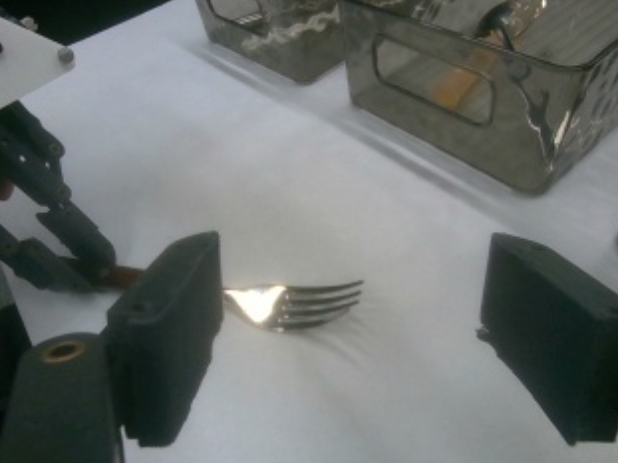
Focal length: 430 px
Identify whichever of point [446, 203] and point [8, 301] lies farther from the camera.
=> point [8, 301]
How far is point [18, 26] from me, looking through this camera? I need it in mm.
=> 157
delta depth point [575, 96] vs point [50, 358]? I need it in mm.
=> 122
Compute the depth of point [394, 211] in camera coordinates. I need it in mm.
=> 241
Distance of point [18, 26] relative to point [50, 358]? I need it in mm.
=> 150
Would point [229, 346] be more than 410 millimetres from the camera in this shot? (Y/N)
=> N
